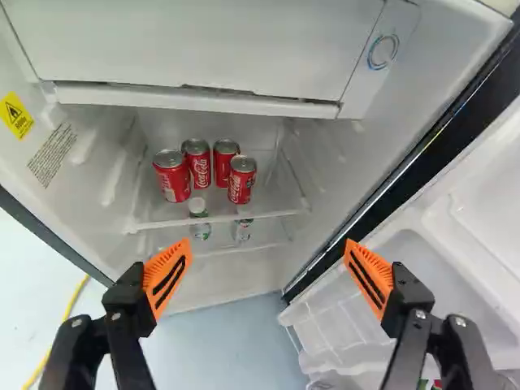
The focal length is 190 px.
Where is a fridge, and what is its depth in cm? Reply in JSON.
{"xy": [333, 91], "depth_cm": 25.6}
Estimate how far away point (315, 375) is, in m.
0.524
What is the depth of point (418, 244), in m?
0.215
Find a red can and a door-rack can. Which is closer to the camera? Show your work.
Red can: pixel (171, 164), depth ≈ 35.1 cm
Door-rack can: pixel (226, 148), depth ≈ 40.9 cm
Comparison: 35.1 < 40.9
Answer: red can
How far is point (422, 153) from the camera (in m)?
0.236
